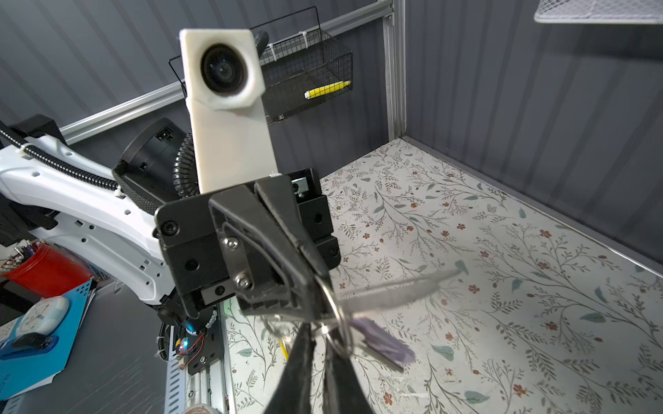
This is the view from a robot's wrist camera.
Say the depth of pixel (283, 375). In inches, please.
2.6
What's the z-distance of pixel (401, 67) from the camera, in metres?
0.737
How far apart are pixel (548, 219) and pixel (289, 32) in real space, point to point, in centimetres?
70.9
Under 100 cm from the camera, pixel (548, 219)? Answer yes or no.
yes
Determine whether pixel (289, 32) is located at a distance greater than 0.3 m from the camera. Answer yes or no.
yes
